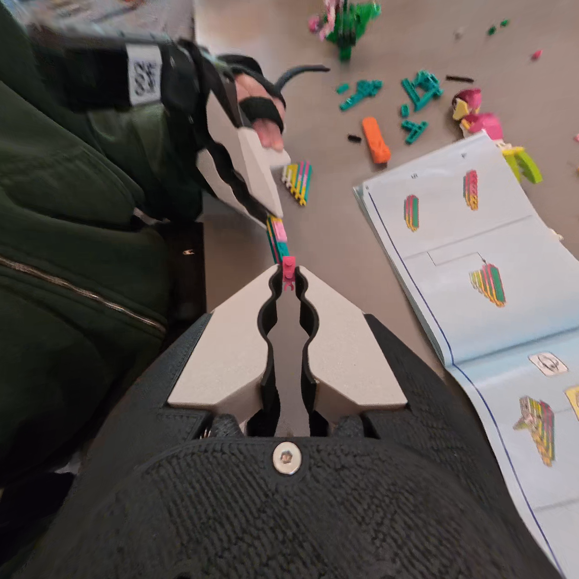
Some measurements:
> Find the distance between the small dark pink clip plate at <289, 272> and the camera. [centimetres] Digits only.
14.8
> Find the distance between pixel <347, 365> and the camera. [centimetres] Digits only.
7.5
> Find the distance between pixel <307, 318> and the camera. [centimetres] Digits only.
10.4
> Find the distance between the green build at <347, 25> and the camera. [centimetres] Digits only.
30.1
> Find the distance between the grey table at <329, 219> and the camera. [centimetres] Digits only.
26.3
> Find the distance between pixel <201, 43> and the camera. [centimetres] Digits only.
43.1
